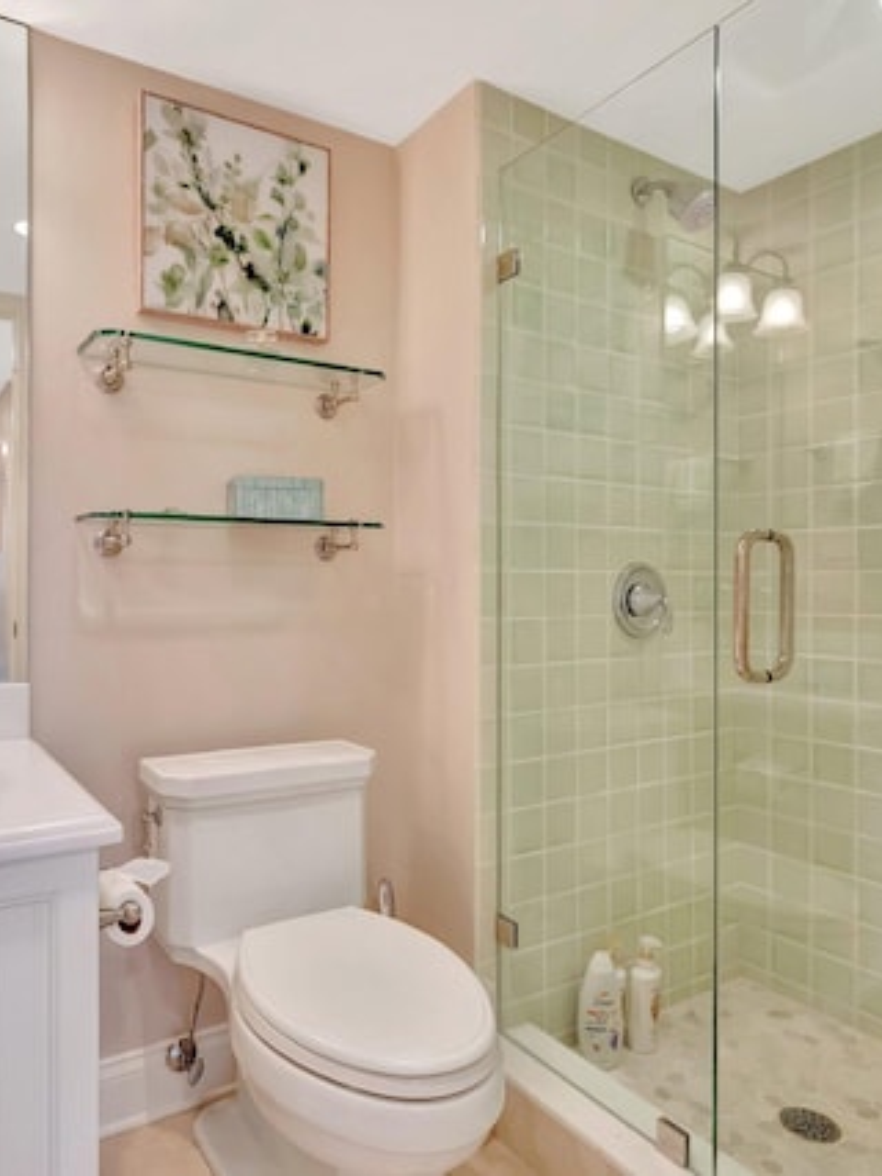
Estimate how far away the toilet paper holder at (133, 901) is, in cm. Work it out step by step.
Edges: (134, 858), (133, 946)
Actual span ≈ 13.3 cm
Span in pixels = √((134 − 133)² + (946 − 858)²) = 88 px
Focal length ≈ 760 px
Depth = focal length × actual span ÷ span in pixels = 760 × 13.3 ÷ 88 = 114.9 cm
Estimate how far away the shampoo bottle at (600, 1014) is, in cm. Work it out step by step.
Edges: (602, 949), (600, 1065)
Actual span ≈ 26.1 cm
Span in pixels = √((602 − 600)² + (1065 − 949)²) = 116 px
Depth = focal length × actual span ÷ span in pixels = 760 × 26.1 ÷ 116 = 171.0 cm
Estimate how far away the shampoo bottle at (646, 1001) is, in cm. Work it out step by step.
Edges: (646, 935), (641, 1053)
Actual span ≈ 27.1 cm
Span in pixels = √((646 − 641)² + (1053 − 935)²) = 118 px
Depth = focal length × actual span ÷ span in pixels = 760 × 27.1 ÷ 118 = 174.5 cm
